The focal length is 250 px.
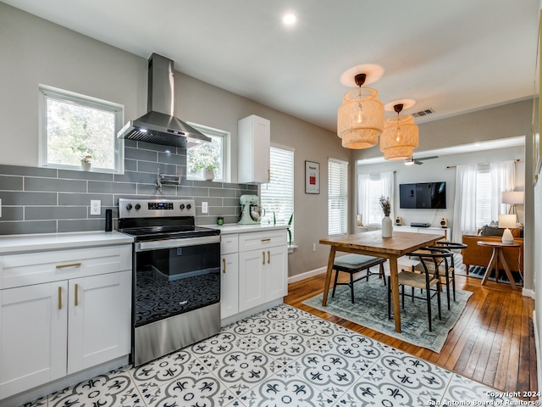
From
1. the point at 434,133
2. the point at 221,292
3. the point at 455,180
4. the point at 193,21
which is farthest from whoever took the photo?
the point at 455,180

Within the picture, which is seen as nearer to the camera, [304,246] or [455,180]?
[304,246]

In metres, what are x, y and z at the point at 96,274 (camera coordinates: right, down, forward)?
(-1.20, 0.49, 1.73)

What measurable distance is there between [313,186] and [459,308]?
8.36 feet

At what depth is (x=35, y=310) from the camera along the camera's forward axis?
5.01 ft

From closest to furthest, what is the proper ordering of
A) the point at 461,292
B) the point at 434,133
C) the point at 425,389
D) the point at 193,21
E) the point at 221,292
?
1. the point at 425,389
2. the point at 193,21
3. the point at 221,292
4. the point at 461,292
5. the point at 434,133

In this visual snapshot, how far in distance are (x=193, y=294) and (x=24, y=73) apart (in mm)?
2144

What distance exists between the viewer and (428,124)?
13.9 ft

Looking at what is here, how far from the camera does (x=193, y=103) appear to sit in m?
2.82

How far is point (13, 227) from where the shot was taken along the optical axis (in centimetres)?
183

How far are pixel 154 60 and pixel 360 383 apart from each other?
3164 millimetres

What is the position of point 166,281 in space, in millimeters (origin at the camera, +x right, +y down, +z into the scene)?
(-824, 618, 1981)

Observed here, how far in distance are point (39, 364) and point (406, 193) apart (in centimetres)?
824

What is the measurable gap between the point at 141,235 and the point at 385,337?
2.29 metres

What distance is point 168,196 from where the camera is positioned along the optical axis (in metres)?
2.60

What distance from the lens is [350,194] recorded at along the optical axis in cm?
524

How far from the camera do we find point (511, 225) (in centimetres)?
451

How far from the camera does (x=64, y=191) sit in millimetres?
2029

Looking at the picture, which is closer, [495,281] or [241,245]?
[241,245]

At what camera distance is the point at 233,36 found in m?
2.18

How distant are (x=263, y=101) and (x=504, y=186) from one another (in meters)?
6.37

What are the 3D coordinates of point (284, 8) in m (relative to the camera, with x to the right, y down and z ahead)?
(0.10, -1.44, 1.86)

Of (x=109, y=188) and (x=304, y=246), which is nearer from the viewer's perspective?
(x=109, y=188)
